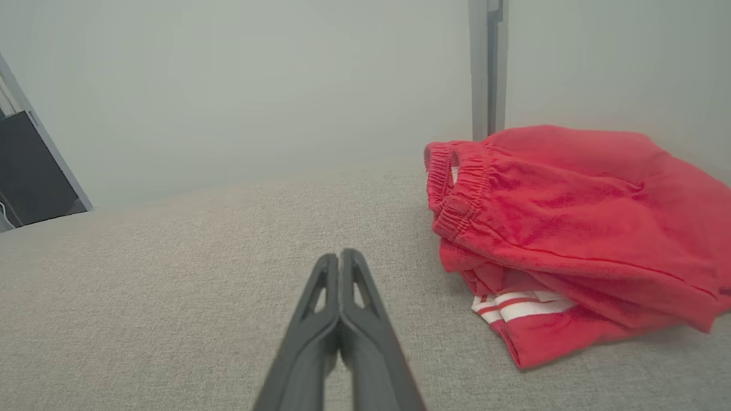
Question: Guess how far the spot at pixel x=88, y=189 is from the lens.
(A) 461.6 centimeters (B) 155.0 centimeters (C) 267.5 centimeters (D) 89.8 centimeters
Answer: (D)

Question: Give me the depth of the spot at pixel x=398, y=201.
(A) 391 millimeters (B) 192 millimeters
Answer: (A)

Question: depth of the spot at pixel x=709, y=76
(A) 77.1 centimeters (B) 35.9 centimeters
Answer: (A)

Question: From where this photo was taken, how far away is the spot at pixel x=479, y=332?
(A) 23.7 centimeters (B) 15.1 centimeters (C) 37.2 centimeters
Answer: (A)

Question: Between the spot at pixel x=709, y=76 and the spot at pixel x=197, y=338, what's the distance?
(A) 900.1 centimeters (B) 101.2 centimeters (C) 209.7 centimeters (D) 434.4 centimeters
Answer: (B)

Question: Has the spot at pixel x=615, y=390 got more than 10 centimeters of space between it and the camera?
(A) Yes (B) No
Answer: (A)

